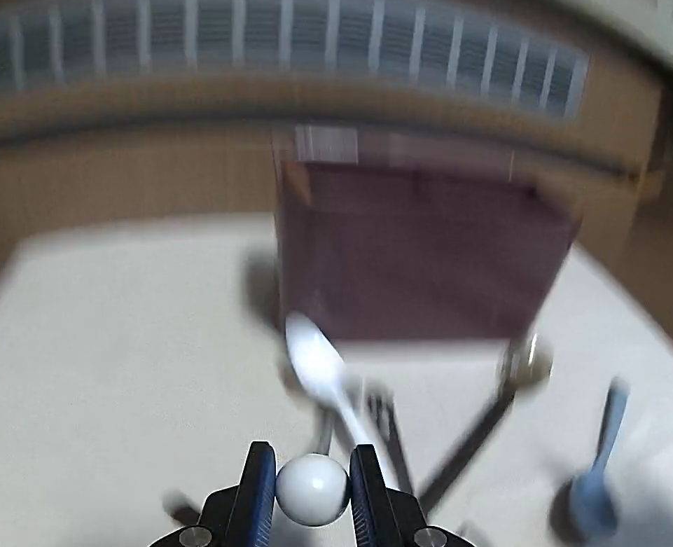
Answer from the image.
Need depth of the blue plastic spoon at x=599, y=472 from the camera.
19.5 cm.
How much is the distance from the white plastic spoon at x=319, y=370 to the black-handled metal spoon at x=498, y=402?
11.1 cm.
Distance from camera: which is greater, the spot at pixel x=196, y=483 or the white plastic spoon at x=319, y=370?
The white plastic spoon at x=319, y=370.
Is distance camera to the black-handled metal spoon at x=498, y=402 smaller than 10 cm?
No.
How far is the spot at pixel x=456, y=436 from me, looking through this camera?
21.4 cm.
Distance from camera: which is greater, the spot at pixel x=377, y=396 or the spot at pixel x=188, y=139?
The spot at pixel x=188, y=139.
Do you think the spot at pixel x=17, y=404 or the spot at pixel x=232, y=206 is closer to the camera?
The spot at pixel x=17, y=404.
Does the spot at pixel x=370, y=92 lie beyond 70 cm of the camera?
No.
